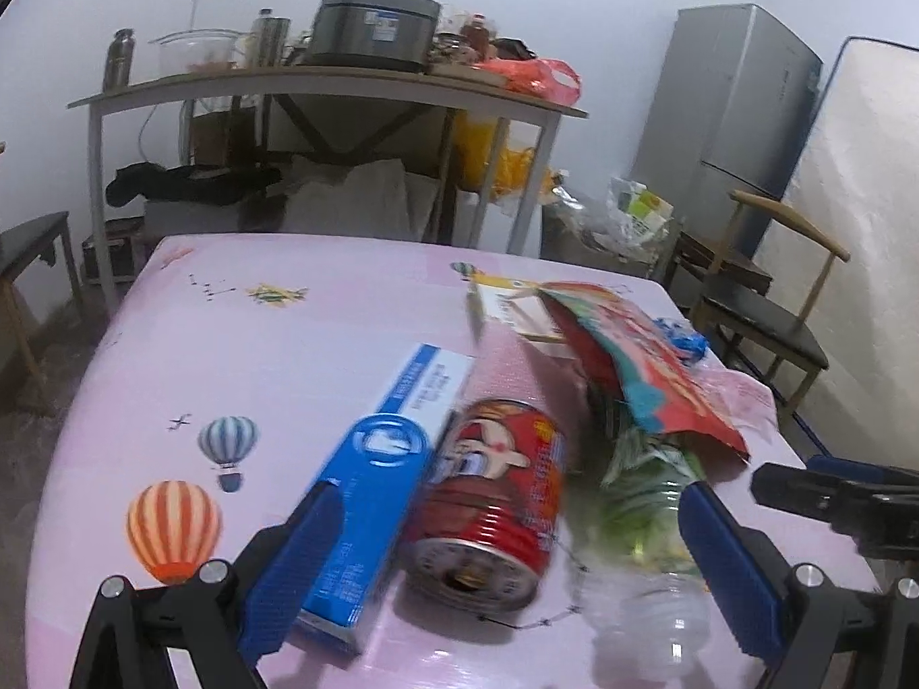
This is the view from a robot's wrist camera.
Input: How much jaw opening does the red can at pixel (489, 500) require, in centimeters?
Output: My estimate is 5.9 cm.
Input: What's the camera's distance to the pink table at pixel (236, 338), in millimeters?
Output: I'd say 294 mm.
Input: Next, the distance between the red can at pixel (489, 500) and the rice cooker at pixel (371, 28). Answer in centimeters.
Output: Looks like 87.4 cm.
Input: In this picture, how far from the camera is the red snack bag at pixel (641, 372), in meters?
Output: Estimated at 0.214 m.
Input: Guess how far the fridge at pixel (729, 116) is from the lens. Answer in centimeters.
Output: Close to 134.2 cm.
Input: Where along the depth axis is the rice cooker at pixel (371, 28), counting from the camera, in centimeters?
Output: I'd estimate 57.1 cm.
